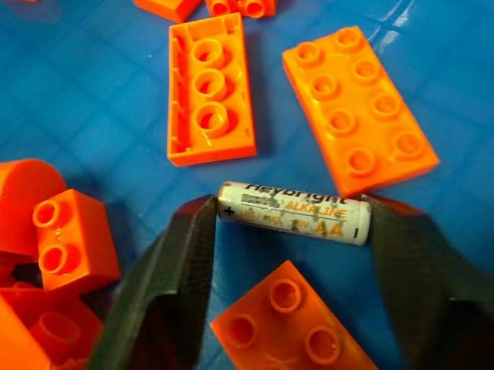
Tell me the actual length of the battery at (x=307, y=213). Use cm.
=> 5 centimeters
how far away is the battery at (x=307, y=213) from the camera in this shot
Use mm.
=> 95 millimeters
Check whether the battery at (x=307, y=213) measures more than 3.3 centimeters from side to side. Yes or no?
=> no
